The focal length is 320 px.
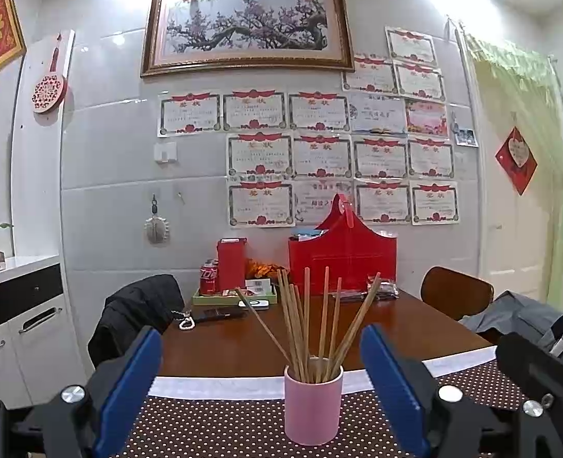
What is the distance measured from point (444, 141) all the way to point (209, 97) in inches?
49.82

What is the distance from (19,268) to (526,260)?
286.8cm

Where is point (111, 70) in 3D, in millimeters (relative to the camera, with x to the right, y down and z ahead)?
(-891, -863, 1357)

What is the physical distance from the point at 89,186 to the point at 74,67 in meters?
0.74

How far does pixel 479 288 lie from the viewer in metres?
1.02

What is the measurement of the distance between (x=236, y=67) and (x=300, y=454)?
156.9 centimetres

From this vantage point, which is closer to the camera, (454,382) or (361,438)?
(361,438)

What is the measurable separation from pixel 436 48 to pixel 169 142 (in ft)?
5.40

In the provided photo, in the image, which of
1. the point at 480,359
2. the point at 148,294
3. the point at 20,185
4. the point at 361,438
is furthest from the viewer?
the point at 20,185

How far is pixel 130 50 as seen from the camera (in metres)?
1.36

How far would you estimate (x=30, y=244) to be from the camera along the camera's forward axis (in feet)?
4.30

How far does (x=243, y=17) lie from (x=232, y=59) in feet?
0.94

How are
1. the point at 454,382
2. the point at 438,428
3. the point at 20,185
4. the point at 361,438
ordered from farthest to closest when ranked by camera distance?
the point at 20,185 → the point at 454,382 → the point at 361,438 → the point at 438,428

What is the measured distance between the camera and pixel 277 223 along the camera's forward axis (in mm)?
1459

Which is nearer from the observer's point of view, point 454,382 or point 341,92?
point 454,382

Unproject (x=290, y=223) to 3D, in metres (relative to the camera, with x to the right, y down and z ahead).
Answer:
(0.043, -0.028, 1.466)

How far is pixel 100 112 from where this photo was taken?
4.456ft

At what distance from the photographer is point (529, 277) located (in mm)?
1701

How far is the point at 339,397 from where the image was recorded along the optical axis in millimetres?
401

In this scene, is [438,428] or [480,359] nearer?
[438,428]

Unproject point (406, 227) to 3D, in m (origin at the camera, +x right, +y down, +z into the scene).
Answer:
(0.643, -0.012, 1.532)

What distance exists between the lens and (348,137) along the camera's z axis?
58.57 inches

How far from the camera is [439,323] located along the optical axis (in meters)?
0.84
